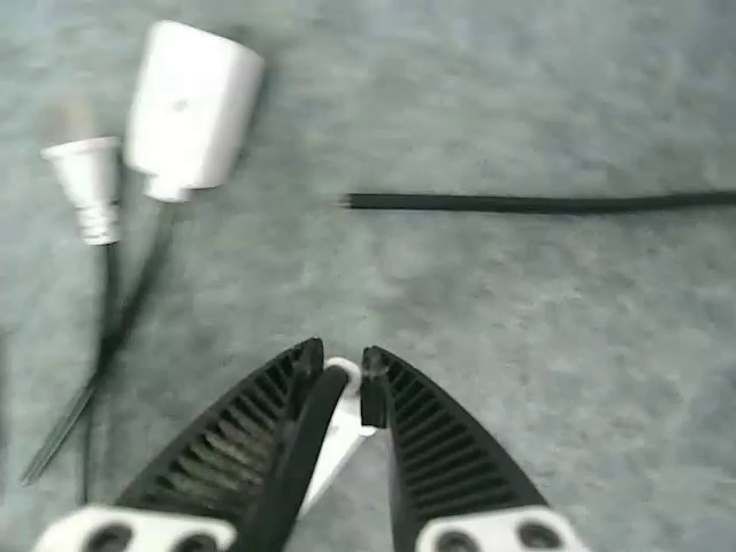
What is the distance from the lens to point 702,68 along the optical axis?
172 mm

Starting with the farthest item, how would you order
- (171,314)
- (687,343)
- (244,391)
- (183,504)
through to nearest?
(171,314), (687,343), (244,391), (183,504)

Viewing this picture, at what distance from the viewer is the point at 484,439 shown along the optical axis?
9.5 cm

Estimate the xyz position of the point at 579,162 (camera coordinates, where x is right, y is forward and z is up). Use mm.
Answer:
(75, 183, 38)

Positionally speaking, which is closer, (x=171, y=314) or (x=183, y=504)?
(x=183, y=504)

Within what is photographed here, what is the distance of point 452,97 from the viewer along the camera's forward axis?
19.8 cm

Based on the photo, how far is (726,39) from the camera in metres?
0.170

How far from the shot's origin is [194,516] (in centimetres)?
7.7

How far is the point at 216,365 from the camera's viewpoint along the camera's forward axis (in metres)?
0.217

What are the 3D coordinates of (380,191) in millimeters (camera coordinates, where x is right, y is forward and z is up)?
(7, 204, 31)

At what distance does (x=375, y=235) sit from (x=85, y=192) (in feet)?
0.429

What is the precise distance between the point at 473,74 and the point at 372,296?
3.62 inches

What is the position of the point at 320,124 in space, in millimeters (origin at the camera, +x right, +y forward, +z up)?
(-17, 210, 59)

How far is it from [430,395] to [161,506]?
0.056m

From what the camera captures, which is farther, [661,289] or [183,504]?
[661,289]

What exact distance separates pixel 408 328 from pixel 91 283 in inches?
5.55

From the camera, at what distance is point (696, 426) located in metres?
0.174

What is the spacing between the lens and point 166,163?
0.659 feet

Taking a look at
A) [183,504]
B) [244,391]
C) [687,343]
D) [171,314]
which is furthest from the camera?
[171,314]

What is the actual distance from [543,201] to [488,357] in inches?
2.34

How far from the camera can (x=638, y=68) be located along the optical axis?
17.7 cm

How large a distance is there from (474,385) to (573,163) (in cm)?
8.7
